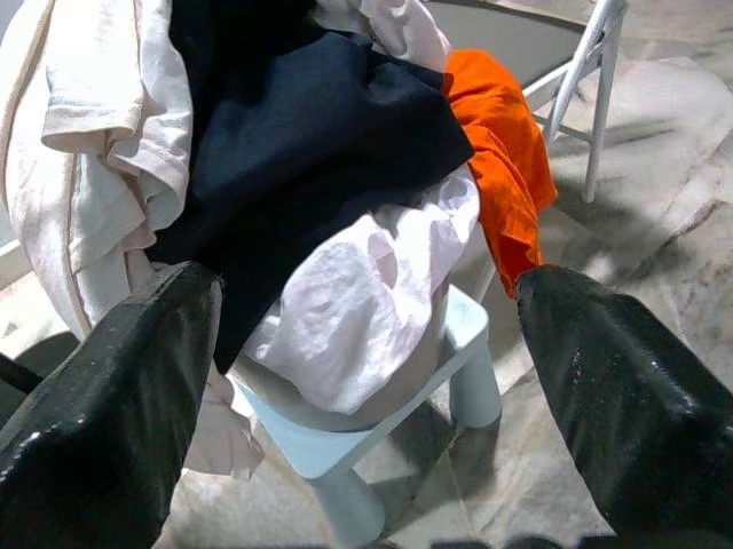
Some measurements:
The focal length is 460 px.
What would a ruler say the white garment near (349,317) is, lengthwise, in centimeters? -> 16.4 cm
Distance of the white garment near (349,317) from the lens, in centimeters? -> 22.5 cm
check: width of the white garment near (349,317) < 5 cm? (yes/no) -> No
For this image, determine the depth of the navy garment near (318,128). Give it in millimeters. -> 234 mm
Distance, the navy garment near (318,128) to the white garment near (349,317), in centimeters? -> 9.6 cm
